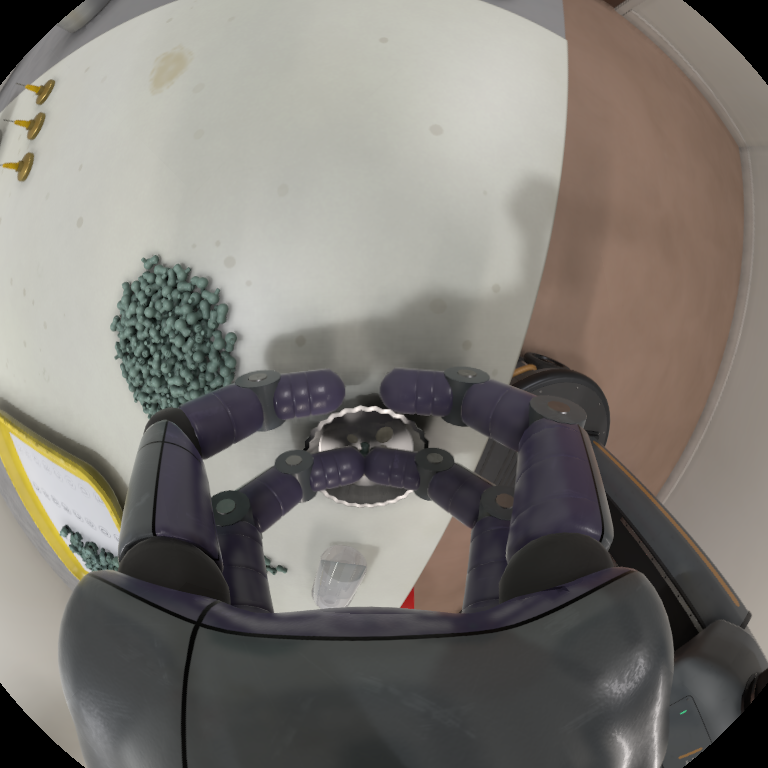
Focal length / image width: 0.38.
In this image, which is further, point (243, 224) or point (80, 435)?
point (80, 435)

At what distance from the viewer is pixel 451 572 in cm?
143.6

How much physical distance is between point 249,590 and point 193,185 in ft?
0.57

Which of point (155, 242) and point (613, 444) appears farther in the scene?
point (613, 444)

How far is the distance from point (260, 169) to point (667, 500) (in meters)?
2.73

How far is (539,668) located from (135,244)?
0.676 feet

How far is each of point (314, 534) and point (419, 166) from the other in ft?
0.77

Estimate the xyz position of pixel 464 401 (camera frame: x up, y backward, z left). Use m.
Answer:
(-0.007, -0.107, -0.030)

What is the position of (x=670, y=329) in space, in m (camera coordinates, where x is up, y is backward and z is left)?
(0.270, -0.939, -1.418)

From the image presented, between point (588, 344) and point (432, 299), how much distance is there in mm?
1126

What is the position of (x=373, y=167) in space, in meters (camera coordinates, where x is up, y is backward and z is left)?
(0.097, -0.107, 0.005)

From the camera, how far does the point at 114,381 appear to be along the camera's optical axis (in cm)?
13.4

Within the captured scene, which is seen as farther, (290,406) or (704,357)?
(704,357)

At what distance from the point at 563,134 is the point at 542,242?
72mm

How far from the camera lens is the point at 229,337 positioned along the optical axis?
0.13 m

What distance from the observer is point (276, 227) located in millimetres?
114

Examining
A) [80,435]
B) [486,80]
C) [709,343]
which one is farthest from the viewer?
[709,343]

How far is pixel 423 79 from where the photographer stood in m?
0.09

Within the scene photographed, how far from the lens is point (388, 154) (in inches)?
4.11

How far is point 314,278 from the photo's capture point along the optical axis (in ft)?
0.41

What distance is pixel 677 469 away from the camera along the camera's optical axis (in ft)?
4.37

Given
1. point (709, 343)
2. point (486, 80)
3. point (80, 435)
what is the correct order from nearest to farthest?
1. point (486, 80)
2. point (80, 435)
3. point (709, 343)

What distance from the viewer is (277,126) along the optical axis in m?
0.09
